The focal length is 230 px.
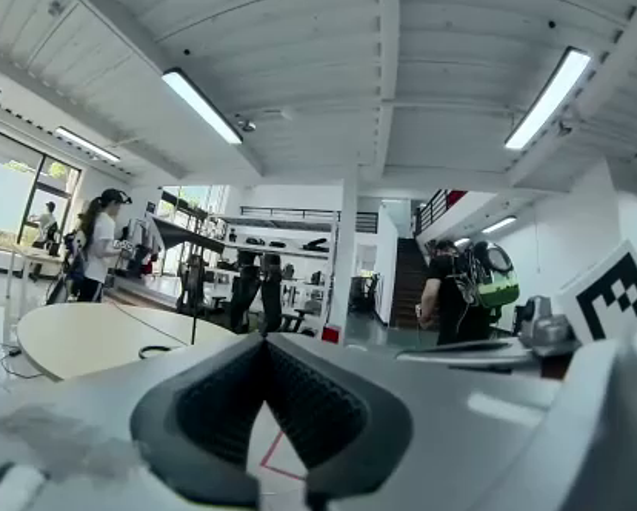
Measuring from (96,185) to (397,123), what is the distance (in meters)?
4.58

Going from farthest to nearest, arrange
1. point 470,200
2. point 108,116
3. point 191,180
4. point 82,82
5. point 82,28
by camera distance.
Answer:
point 470,200, point 191,180, point 108,116, point 82,82, point 82,28

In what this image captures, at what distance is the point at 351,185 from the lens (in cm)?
285.9

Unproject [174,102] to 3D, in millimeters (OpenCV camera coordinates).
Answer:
(-1324, -1469, 1620)

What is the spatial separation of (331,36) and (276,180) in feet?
6.79

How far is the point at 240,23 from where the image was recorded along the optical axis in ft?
3.13

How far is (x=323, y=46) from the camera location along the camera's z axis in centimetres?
119.8

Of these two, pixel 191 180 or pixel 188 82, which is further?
pixel 191 180

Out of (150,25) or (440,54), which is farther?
(440,54)

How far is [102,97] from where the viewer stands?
1.34 metres

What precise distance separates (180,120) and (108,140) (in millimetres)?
1159

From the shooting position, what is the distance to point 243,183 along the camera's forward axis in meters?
3.13

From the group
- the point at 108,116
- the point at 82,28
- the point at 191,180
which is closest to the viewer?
the point at 82,28

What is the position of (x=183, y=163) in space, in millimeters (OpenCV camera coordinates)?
(-2043, -1399, 2973)

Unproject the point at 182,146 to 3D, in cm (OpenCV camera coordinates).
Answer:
(-176.5, -143.1, 248.4)

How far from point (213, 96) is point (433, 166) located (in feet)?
8.79

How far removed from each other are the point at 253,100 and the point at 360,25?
110.9 centimetres

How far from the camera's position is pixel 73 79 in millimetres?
982

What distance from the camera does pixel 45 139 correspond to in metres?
1.63

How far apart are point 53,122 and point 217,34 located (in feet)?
9.62

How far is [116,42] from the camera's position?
82.2cm

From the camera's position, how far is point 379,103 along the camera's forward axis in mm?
1547

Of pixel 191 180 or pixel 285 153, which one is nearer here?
pixel 285 153
